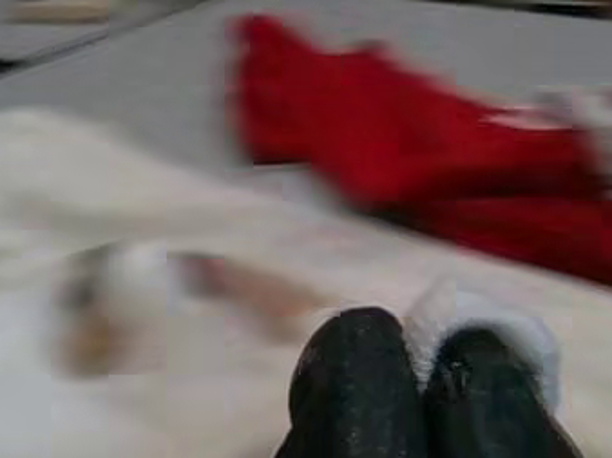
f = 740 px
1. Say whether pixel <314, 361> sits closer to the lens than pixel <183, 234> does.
yes
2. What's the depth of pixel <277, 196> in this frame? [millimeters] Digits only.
405
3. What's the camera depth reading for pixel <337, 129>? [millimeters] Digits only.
422
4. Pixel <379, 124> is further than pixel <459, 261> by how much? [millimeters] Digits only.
132
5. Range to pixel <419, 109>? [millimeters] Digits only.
410
